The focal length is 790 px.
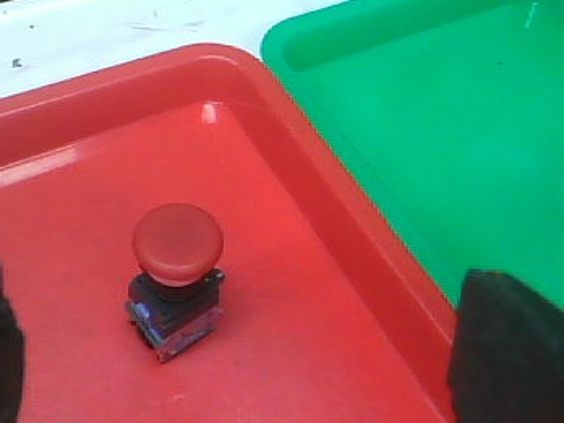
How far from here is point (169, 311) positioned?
355mm

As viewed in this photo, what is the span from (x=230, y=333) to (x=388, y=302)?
0.079 meters

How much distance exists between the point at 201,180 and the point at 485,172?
6.71 inches

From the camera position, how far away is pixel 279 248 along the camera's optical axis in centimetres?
42.8

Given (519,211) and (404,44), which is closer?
(519,211)

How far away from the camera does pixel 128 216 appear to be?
1.402 feet

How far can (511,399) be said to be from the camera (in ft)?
0.327

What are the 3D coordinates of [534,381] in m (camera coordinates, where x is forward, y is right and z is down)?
(0.094, 0.028, 0.019)

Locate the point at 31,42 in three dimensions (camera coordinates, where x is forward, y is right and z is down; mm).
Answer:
(502, -162, -109)

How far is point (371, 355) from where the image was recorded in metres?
0.397

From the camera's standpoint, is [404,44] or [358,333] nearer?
[358,333]

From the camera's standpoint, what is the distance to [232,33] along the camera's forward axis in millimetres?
532

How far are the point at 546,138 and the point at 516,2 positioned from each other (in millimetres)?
135

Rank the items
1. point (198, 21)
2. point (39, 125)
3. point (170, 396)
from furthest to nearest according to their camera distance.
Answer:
point (198, 21)
point (39, 125)
point (170, 396)

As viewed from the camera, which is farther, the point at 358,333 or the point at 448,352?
the point at 358,333

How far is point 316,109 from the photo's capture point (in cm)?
45.9

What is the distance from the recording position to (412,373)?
0.393 m

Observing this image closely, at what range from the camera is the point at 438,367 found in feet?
1.247

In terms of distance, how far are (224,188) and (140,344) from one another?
0.342 feet

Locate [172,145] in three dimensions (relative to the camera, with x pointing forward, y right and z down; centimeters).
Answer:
(46.2, -6.4, -3.9)

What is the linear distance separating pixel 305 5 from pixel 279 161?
0.162 m

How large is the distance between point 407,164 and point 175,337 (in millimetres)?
187

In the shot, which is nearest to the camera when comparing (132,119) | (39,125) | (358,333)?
(358,333)
